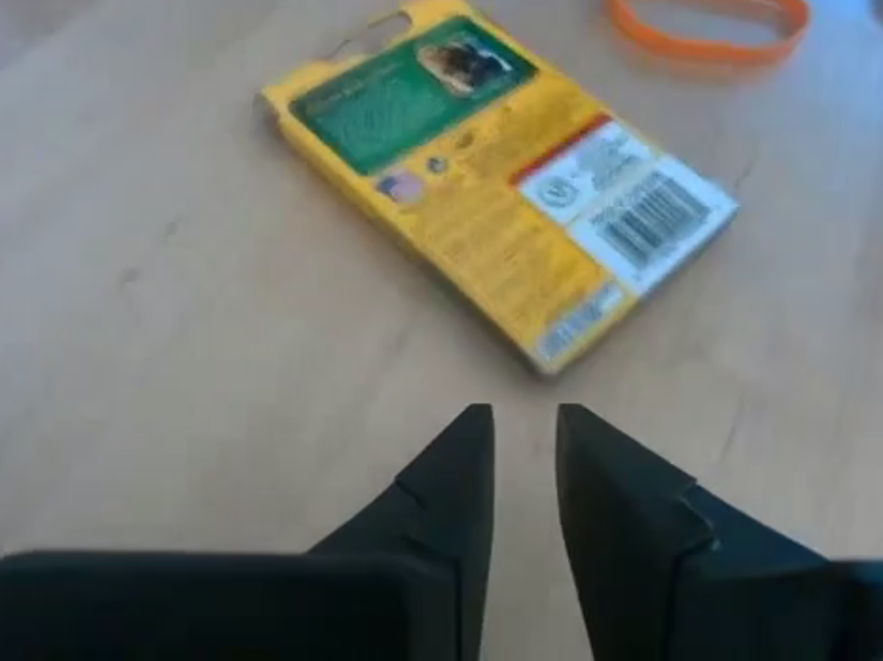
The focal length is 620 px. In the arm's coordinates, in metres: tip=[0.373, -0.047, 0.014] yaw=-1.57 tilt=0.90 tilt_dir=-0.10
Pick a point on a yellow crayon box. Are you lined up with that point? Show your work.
Yellow crayon box: at (497, 180)
Spot straight below the gripper: (501, 470)
Offset right in the picture ≈ -0.001 m
Offset up in the picture ≈ 0.067 m
Picture right, in the arm's axes = (cos(yaw), sin(yaw)) = (cos(-1.57), sin(-1.57)) = (0.001, -1.000)
Picture up, in the arm's axes = (-sin(yaw), cos(yaw)) = (1.000, 0.001)
Move = offset right × picture right + offset up × picture up = -0.001 × (0.001, -1.000) + 0.067 × (1.000, 0.001) = (0.067, 0.001) m
New position = tip + move = (0.373, -0.047) + (0.067, 0.001) = (0.440, -0.046) m
Distance to move = √(0.067² + 0.001²) = 0.067 m
Lined up (within 0.02 m)? 0.067 ≥ 0.02, so no
